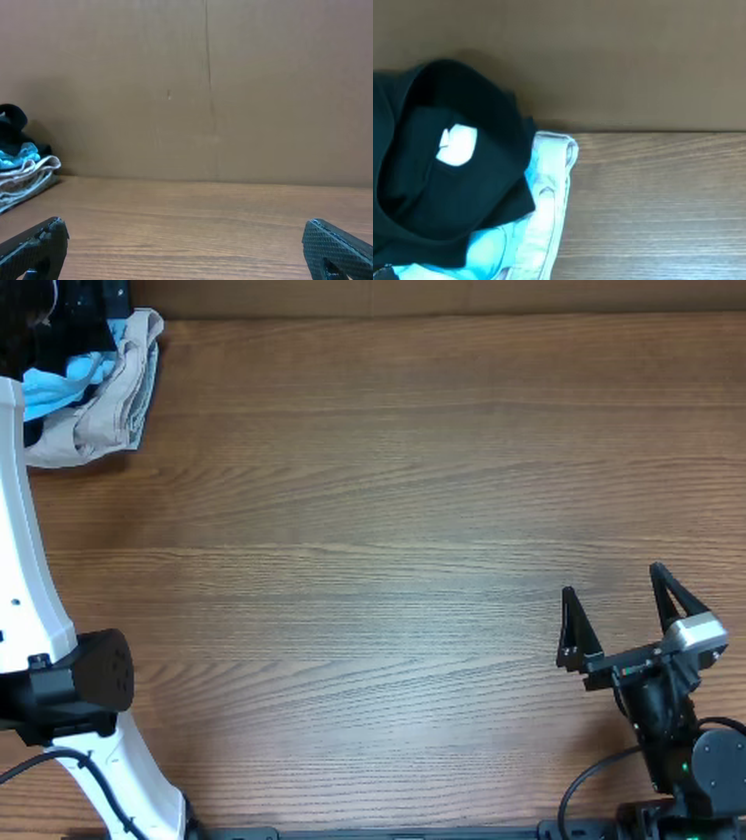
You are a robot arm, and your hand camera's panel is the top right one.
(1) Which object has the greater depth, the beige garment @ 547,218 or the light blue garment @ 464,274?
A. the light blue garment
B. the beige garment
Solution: B.
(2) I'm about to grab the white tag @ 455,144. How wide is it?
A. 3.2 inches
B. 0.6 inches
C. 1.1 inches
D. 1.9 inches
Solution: C.
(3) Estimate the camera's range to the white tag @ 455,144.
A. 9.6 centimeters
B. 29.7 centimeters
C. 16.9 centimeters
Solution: B.
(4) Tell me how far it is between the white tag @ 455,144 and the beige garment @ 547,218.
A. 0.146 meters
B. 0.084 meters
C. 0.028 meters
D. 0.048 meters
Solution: A.
